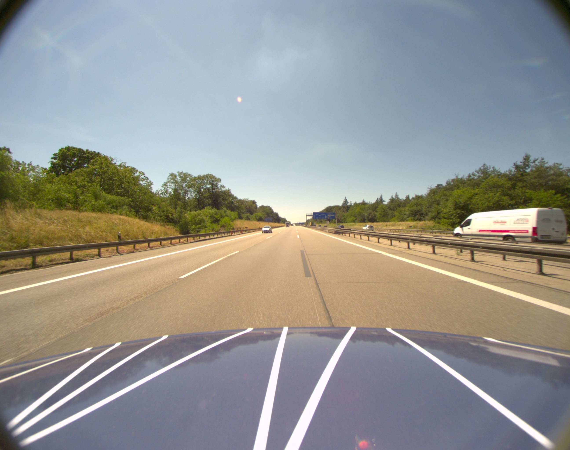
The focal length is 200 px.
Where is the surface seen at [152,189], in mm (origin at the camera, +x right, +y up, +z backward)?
(-19459, 5417, -29139)

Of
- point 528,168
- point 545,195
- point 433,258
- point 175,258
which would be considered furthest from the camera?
point 528,168

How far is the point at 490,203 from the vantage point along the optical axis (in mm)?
37622

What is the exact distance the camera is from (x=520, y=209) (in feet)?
118

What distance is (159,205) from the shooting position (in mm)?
39296

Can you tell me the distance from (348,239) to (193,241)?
16.3m

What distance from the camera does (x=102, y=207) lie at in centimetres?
1831

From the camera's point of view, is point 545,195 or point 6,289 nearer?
point 6,289

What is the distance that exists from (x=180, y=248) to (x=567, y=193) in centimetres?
6396

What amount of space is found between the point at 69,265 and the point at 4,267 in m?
1.74

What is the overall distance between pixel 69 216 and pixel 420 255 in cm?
2205

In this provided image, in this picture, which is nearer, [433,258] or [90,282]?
[90,282]

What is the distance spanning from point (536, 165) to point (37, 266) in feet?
222

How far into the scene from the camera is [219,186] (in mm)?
74945

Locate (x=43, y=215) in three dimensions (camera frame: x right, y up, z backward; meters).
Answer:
(-15.26, 0.74, -12.60)

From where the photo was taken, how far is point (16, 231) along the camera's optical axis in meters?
10.2

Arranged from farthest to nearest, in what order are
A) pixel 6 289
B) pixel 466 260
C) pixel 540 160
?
1. pixel 540 160
2. pixel 466 260
3. pixel 6 289

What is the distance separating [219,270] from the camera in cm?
745

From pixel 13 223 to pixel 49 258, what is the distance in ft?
10.9

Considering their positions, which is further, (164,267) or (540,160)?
(540,160)

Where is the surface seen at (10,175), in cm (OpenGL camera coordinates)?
(-1614, 306, -1172)

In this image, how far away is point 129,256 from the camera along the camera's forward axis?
471 inches

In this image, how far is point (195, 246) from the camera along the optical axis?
1717 cm
